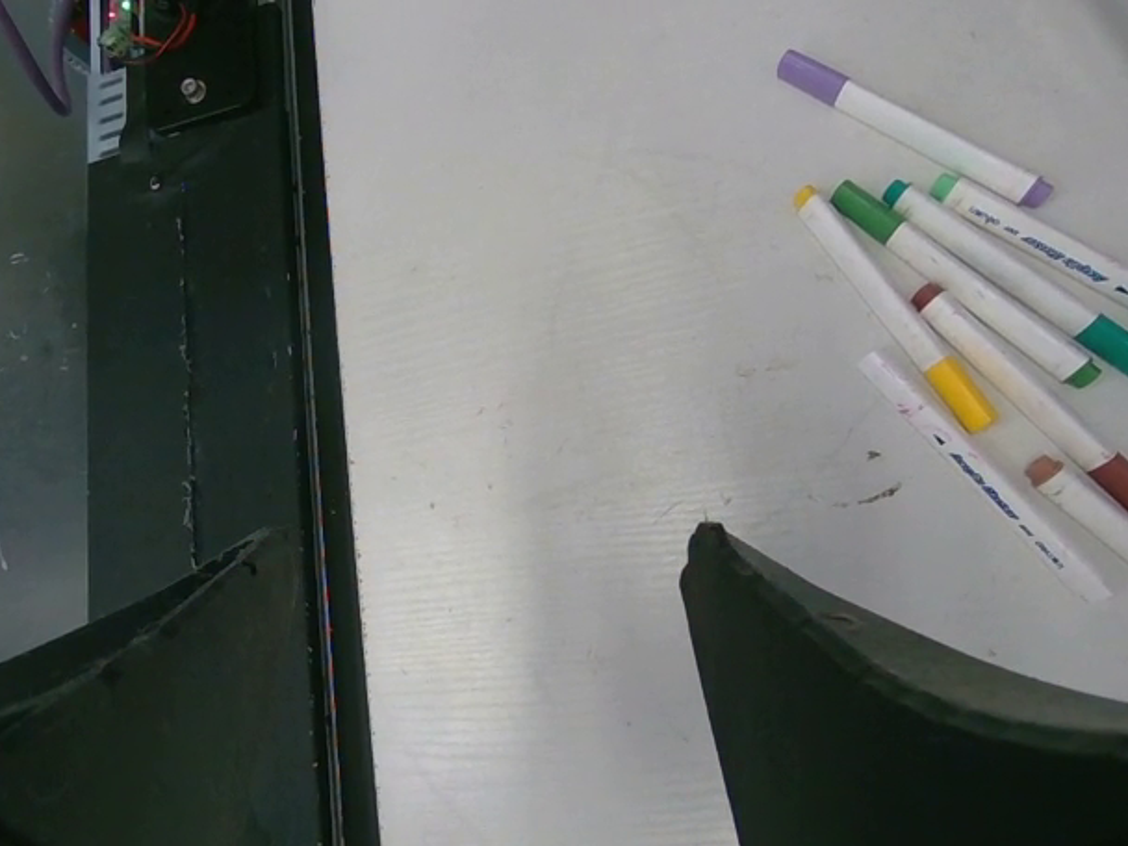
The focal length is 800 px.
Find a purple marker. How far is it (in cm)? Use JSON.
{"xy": [878, 112], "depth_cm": 33.6}
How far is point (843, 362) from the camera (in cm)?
33.3
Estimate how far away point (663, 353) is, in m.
0.356
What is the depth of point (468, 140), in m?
0.399
